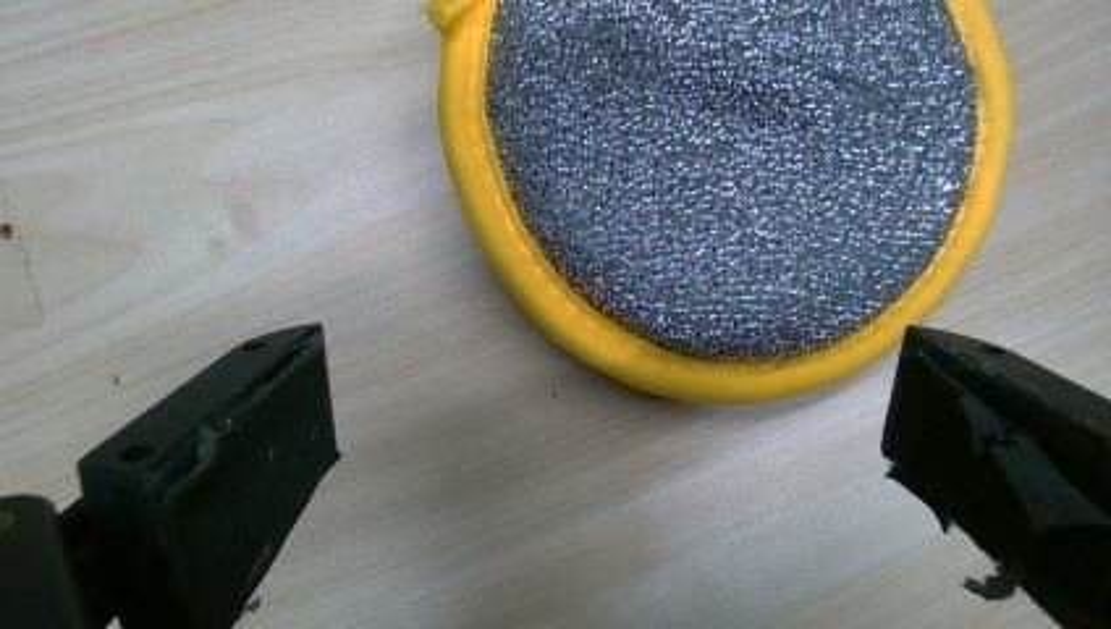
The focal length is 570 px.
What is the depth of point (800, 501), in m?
0.130
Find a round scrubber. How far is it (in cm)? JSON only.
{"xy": [727, 184], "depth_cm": 11.4}
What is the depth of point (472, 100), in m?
0.114
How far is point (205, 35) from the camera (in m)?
0.133
